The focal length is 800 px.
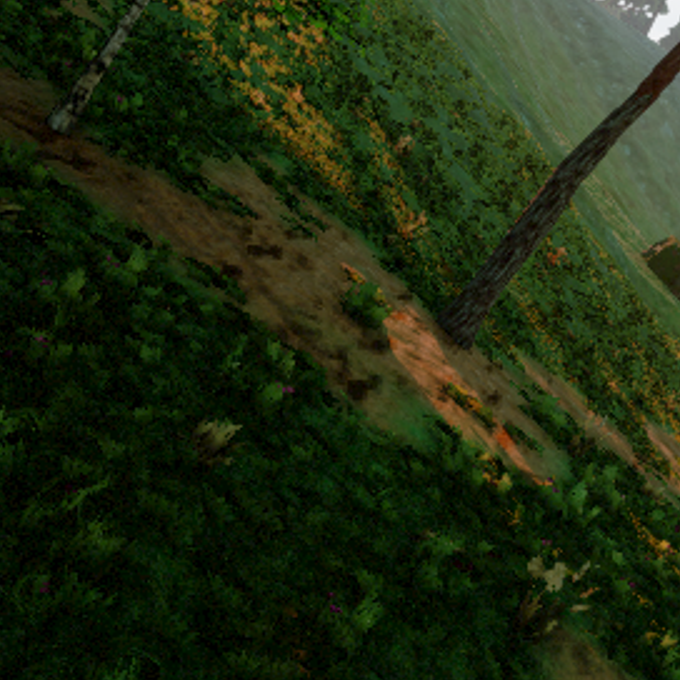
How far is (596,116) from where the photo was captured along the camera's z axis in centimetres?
7134

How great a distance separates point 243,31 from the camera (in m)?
21.7

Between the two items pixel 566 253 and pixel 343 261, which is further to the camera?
pixel 566 253

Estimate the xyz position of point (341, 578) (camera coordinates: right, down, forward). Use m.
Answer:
(0.06, 1.63, 5.99)

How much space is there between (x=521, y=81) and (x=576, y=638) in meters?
46.6

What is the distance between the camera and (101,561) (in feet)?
15.4

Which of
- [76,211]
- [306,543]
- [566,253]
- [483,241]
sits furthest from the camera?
[566,253]

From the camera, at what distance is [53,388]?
18.7ft

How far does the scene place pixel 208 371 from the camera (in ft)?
23.9

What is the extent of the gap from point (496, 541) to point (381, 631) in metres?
2.78

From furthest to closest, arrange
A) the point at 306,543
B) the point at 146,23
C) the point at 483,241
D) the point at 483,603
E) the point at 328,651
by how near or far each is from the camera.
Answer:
1. the point at 483,241
2. the point at 146,23
3. the point at 483,603
4. the point at 306,543
5. the point at 328,651

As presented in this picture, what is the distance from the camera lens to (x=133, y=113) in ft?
40.7

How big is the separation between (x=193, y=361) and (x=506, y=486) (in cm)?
384

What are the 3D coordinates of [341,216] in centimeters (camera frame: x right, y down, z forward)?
(10, -271, 1712)

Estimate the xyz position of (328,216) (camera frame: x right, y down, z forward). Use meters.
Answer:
(-0.16, -2.66, 16.77)

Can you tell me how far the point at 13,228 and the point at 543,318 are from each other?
18.2 metres

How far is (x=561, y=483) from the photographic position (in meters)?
10.8

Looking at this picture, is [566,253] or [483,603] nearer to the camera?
[483,603]

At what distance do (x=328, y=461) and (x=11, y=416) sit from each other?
2938mm

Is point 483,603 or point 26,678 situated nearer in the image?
point 26,678

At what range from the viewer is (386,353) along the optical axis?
11020 millimetres

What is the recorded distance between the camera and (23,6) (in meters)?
13.2

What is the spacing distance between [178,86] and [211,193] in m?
5.13
